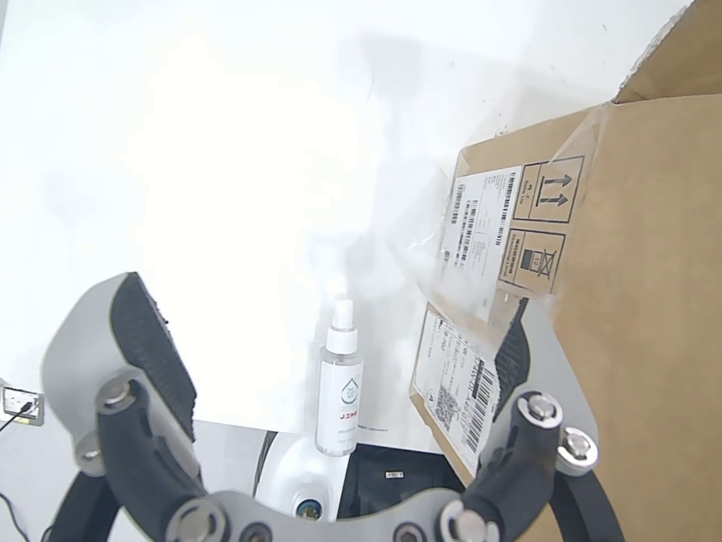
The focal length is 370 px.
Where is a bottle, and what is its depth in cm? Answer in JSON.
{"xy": [336, 438], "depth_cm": 31.6}
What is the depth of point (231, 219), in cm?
30.3
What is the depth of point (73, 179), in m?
0.281
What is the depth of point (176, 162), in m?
0.288
